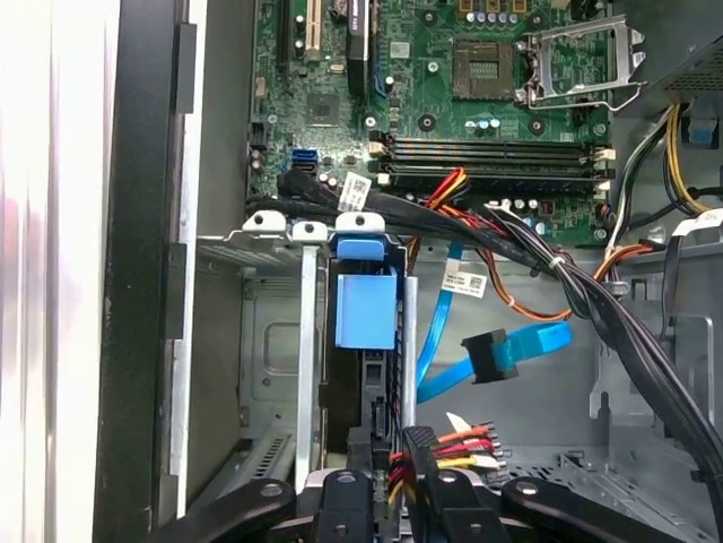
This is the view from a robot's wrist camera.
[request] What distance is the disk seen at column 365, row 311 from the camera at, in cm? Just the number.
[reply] 15.9
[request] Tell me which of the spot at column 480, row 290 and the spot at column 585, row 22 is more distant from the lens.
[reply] spot at column 585, row 22
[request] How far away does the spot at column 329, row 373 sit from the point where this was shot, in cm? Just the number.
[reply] 16.3
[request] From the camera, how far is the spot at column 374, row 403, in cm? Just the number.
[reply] 16.2
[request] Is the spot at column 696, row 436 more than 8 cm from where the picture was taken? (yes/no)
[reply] yes
